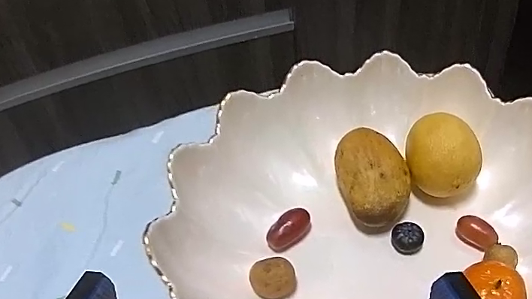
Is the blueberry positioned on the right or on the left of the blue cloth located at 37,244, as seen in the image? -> Right.
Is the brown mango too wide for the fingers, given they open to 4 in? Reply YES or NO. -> NO.
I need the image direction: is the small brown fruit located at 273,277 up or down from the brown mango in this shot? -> Down.
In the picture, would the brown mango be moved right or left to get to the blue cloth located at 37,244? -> Left.
